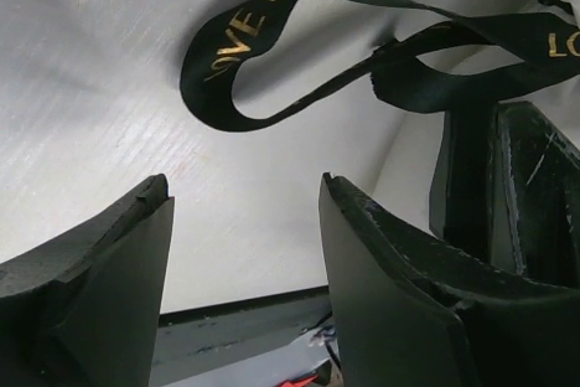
remaining end effector advance to the black ribbon located at (554, 51)? Give it in centimeters. Answer in JSON.
Answer: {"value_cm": 5.0}
what sideways move puts the gripper in line with the black ribbon located at (554, 51)? Give it in centimeters. Answer in JSON. Use signs: + is left.
Answer: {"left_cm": -11.4}
